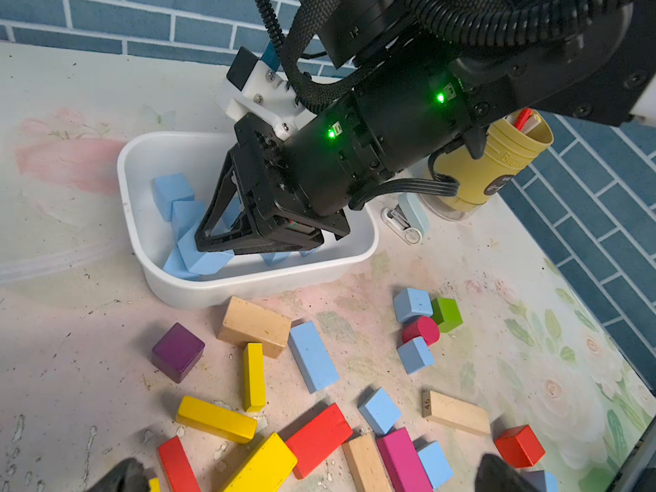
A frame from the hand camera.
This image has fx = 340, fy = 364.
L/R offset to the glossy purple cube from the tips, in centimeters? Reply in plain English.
About 10.3cm left.
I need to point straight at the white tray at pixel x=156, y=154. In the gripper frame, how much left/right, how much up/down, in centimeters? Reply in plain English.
The gripper should go 14.6cm left and 3.2cm up.
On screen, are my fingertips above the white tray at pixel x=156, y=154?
No.
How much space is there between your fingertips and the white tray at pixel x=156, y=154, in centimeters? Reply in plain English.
The fingertips are 31.0cm from the white tray.
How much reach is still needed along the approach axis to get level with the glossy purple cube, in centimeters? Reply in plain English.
I'd say 14.6cm.
